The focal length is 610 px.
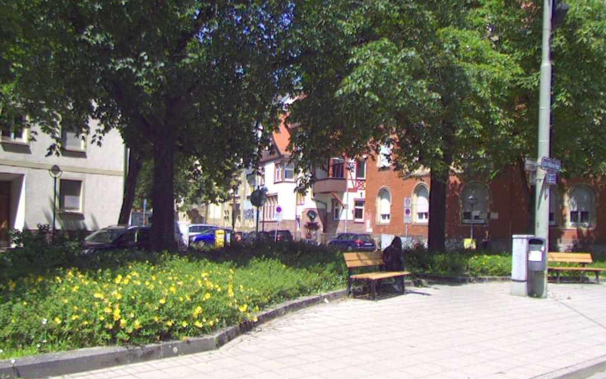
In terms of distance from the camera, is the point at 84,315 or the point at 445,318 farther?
the point at 445,318

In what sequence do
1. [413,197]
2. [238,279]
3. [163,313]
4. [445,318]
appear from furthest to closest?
[413,197] > [445,318] > [238,279] > [163,313]

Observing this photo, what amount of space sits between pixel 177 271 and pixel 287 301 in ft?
5.68

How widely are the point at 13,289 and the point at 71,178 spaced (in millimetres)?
24737

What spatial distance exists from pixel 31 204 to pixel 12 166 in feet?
6.25

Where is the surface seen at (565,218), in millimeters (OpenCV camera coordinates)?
(16223, 1888, 40751)

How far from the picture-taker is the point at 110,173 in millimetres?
30781

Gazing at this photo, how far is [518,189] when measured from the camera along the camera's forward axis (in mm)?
40920

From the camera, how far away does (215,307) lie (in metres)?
7.01

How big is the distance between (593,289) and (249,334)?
1208 cm

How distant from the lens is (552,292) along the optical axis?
14647 mm

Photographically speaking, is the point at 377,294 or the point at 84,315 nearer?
the point at 84,315

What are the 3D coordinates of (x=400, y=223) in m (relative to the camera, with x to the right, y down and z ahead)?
(6.75, 2.41, 44.55)

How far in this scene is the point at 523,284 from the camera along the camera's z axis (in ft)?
46.8

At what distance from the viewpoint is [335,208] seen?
60919 mm

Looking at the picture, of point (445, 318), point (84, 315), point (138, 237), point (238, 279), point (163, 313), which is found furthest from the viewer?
point (138, 237)

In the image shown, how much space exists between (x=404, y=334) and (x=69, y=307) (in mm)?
4296

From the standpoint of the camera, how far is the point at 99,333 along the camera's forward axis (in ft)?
19.1

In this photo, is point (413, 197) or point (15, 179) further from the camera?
point (413, 197)

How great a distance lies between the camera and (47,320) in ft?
18.1

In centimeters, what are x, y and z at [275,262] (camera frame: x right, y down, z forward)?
(-52, 129, 1123)

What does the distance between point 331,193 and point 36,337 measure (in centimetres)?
5608

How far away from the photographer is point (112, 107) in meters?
12.9
